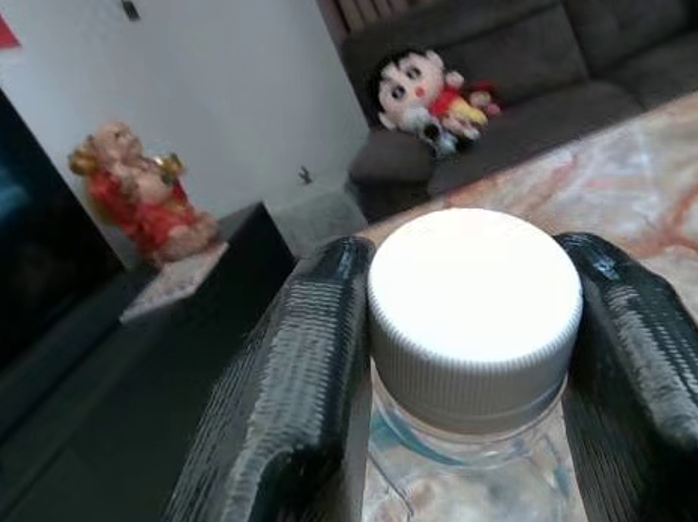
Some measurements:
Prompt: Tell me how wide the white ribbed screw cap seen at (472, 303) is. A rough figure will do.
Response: About 0.03 m, judging by the image.

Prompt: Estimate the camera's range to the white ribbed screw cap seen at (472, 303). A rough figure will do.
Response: Depth: 0.08 m.

